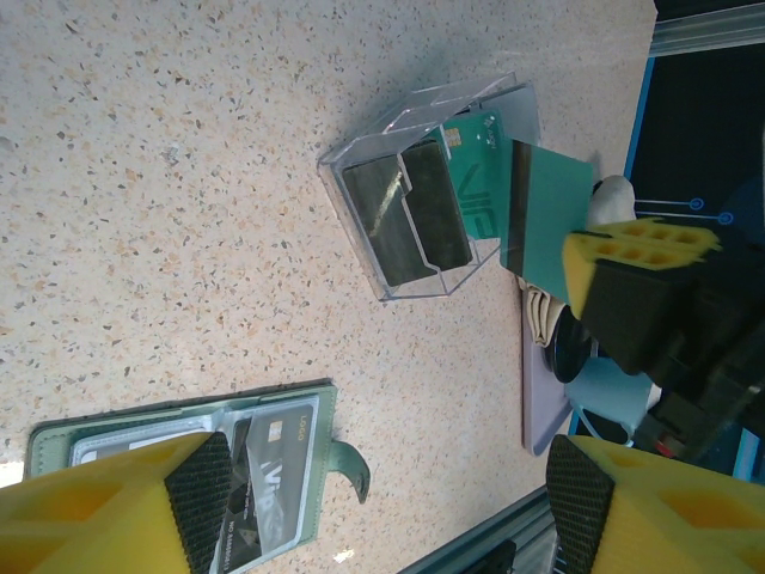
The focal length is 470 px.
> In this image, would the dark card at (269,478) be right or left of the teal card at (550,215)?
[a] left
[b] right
[a]
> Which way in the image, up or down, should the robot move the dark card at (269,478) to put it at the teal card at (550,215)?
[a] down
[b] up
[b]
